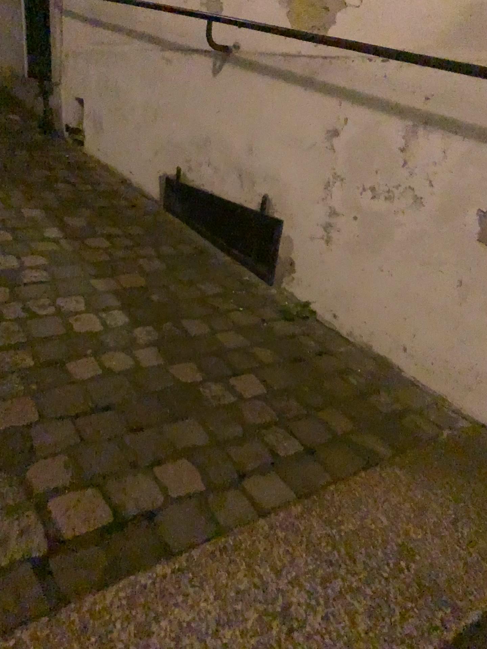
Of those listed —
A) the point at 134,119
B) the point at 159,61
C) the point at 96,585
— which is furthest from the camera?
the point at 134,119

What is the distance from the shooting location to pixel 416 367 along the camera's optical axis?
160 cm

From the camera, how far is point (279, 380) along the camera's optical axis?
1.49m

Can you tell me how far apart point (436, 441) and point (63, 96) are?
295 centimetres

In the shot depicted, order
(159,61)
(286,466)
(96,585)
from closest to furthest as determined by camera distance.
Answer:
(96,585) < (286,466) < (159,61)

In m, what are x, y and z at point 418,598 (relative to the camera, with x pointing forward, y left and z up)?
(0.97, -0.31, -0.50)

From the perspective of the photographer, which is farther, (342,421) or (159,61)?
(159,61)

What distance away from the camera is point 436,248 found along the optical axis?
147cm

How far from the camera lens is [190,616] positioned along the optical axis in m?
0.86

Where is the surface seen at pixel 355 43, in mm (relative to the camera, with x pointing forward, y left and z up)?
(1566, -327, 796)

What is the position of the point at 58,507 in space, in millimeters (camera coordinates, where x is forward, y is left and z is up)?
(1005, 343, -353)

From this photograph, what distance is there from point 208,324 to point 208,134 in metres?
0.92

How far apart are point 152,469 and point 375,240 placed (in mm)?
951

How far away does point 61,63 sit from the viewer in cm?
324

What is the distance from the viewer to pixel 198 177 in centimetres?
230

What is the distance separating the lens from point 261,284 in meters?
2.00

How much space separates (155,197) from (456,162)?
154 cm

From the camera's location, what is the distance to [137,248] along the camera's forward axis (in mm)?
2047

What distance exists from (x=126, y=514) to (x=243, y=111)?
151 centimetres

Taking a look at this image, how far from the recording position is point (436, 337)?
152 centimetres

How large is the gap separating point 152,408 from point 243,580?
1.57 ft

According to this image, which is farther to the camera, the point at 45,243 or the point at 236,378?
the point at 45,243

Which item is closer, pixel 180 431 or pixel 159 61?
pixel 180 431
